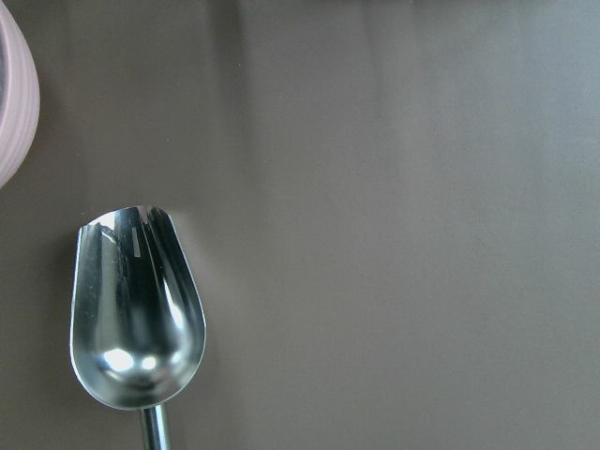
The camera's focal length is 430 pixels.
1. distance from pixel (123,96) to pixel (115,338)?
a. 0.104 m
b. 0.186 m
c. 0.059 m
b
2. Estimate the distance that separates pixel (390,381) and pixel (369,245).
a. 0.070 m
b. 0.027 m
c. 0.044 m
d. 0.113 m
d
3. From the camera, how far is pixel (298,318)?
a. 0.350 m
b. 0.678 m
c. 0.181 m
a
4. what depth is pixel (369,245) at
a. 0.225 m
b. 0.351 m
b
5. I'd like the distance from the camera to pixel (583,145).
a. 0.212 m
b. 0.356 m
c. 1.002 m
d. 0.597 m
b
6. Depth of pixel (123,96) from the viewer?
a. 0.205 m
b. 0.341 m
b
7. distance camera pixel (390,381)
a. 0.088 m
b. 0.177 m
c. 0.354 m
c
